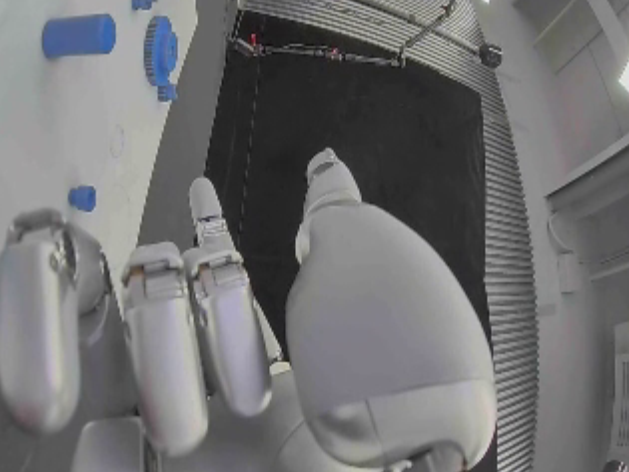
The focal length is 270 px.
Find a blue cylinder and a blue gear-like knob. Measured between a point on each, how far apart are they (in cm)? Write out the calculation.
Blue cylinder: at (78, 37), depth: about 9.3 cm
Blue gear-like knob: at (158, 53), depth: about 23.3 cm
Difference across the image: about 7.1 cm
Depth difference = 23.3 - 9.3 = 14.0 cm
Distance = sqrt(difference across the image^2 + depth difference^2) = sqrt(7.1^2 + 14.0^2) = 15.7 cm
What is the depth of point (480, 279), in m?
1.199
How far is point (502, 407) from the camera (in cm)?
112.0
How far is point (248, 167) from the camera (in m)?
1.082
